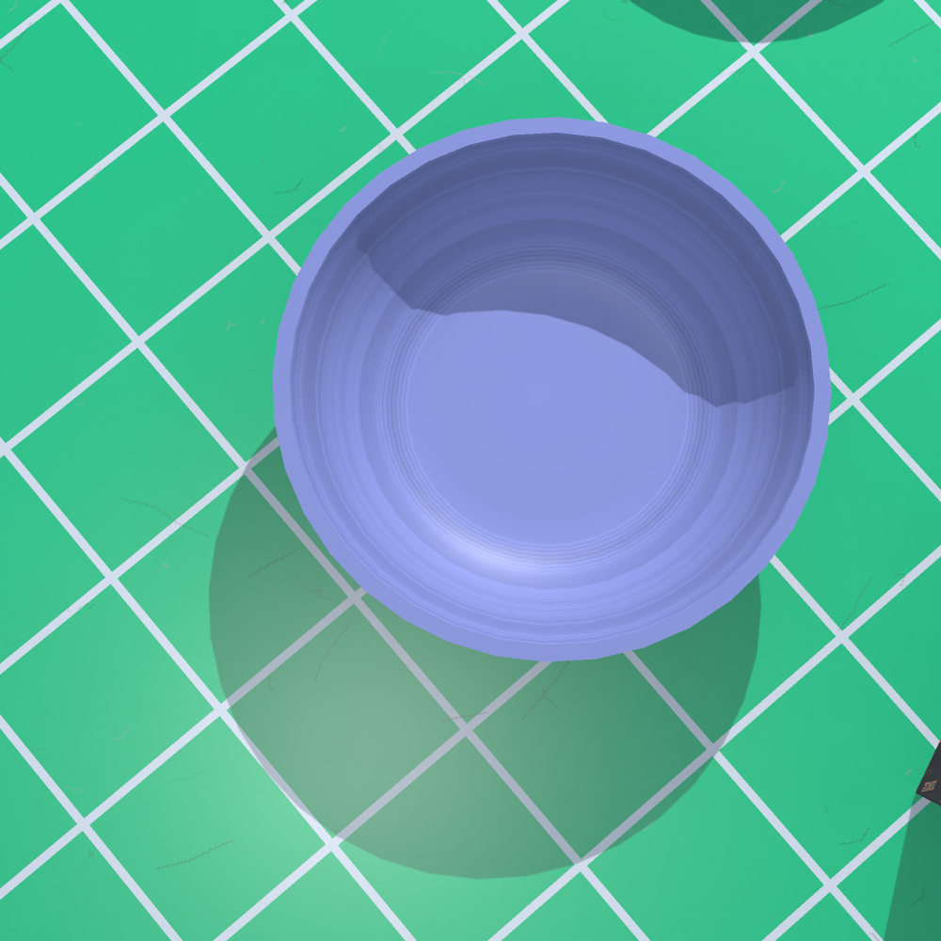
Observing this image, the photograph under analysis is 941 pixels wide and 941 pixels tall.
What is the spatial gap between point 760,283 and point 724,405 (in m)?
0.02

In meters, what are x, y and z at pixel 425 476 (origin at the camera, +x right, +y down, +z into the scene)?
(-0.008, 0.001, 0.392)

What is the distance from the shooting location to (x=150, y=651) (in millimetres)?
390

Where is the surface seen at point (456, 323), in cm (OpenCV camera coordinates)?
(-0.3, -2.8, 39.8)

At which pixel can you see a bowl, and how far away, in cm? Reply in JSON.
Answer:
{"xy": [551, 389], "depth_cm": 39.5}

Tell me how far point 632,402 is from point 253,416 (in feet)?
0.24

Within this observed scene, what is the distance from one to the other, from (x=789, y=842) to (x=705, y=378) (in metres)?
0.09

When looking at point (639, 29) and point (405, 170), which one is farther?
point (639, 29)

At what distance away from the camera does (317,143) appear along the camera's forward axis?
1.340ft

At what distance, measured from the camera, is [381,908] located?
38.1 cm

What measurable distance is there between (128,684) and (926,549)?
0.15m

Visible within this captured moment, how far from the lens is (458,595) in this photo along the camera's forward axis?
1.240 ft

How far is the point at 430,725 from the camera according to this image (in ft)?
1.27

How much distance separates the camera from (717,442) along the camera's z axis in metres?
0.39

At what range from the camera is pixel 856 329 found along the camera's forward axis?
40.2 cm

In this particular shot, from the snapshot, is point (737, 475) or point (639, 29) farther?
point (639, 29)

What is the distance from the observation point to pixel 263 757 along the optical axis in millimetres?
386
